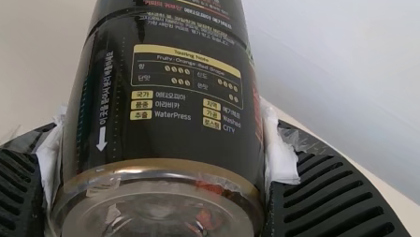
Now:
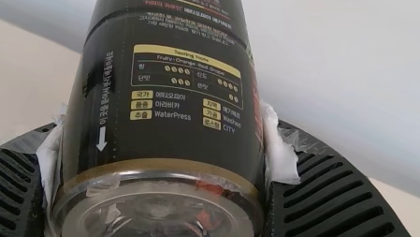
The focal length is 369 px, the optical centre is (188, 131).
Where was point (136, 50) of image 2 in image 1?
moved
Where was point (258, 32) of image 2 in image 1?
out of view
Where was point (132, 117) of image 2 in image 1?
moved
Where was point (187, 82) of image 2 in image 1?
moved
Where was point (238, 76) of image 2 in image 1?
on the gripper
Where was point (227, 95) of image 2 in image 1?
on the gripper
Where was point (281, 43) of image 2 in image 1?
out of view
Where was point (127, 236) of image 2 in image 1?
on the gripper
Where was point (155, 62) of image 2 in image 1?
moved
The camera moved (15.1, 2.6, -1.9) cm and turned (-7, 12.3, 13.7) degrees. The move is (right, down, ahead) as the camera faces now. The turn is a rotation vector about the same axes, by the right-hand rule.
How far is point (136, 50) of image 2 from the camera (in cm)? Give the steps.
Same point in image 1: it moved, so can't triangulate
Depth by eye: about 9.8 cm
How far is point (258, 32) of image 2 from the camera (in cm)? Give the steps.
Same point in image 1: out of view, so can't triangulate
Depth by eye: about 36.0 cm
